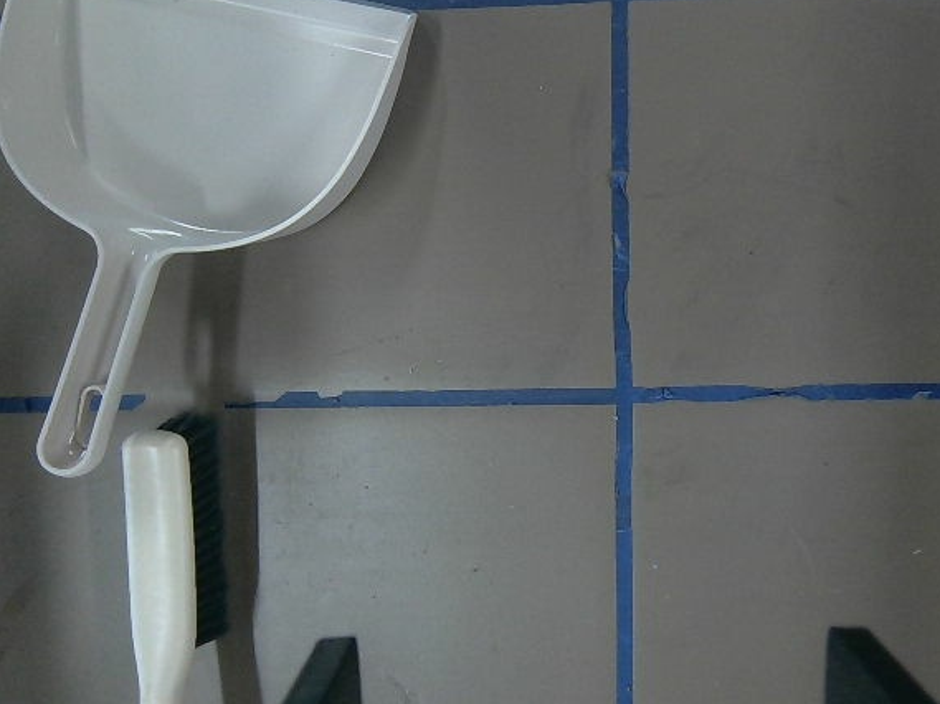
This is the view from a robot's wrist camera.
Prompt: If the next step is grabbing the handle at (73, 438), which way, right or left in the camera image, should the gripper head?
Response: Left.

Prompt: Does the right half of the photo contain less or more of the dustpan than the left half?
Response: Less.

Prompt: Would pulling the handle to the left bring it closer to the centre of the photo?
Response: No.

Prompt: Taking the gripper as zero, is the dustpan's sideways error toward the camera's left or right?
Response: Left.

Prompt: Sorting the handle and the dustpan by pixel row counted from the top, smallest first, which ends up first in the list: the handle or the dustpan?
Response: The dustpan.

